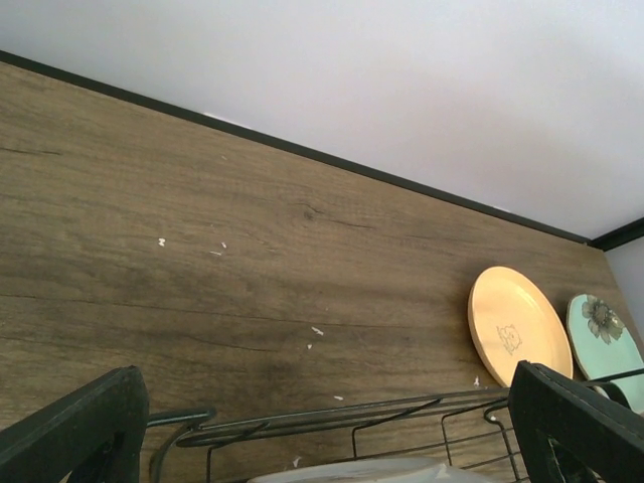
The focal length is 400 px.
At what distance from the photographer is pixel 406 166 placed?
24.66 inches

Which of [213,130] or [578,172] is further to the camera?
[578,172]

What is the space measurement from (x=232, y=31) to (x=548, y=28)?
34.3cm

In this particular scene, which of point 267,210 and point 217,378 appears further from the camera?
point 267,210

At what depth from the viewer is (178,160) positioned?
43.2 centimetres

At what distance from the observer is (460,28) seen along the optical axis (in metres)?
0.421

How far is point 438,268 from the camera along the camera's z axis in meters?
0.566

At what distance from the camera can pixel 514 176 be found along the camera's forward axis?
2.207ft

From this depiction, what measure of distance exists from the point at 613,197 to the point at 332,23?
26.41 inches

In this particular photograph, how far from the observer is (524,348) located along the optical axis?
0.574 meters

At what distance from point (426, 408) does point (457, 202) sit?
0.378 metres

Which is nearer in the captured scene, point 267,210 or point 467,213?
point 267,210

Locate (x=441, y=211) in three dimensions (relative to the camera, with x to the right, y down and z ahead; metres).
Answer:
(0.184, -0.053, 0.629)

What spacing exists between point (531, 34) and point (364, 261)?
319mm

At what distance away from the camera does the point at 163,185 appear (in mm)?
410

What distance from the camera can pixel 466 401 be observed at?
0.475 metres

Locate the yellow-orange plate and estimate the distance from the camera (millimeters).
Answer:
(515, 322), 590 millimeters

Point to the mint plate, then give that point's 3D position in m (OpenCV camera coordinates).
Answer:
(605,336), at (0.494, 0.162, 0.690)

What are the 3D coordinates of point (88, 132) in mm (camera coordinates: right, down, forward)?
(-240, -114, 394)
